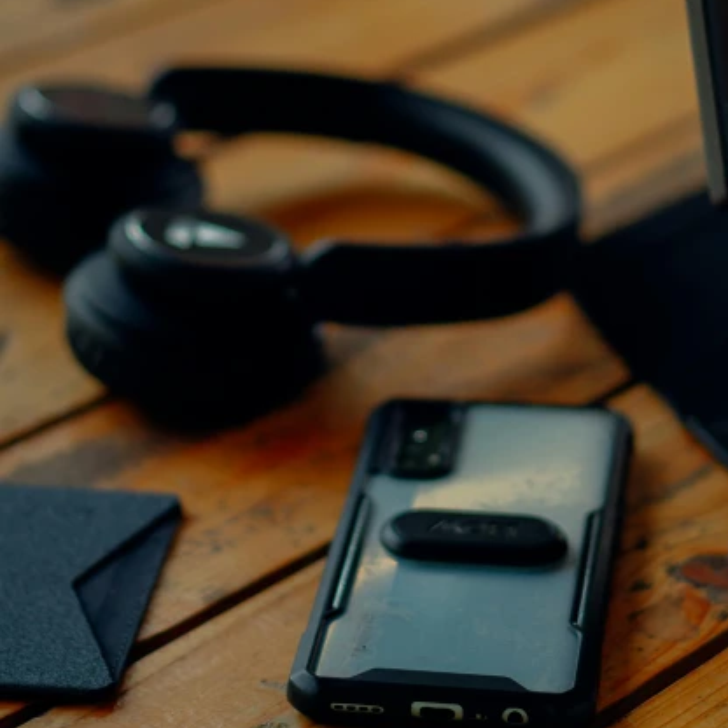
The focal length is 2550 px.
<question>Measure longest side of the headphone ear cup near x=184, y=349.
Options: 152mm | 278mm | 45mm | 83mm</question>
<answer>83mm</answer>
<question>Measure longest side of the headphone headband.
Options: 82mm | 349mm | 169mm | 40mm</question>
<answer>169mm</answer>
<question>What does the phone camera module measure across? Roughly is fine.</question>
<answer>19mm.</answer>
<question>In this picture, how far from the camera is the black phone case?
Options: 1008mm | 708mm</question>
<answer>708mm</answer>
<question>is the smartphone thinner than 50mm across
Options: Yes | No</question>
<answer>No</answer>
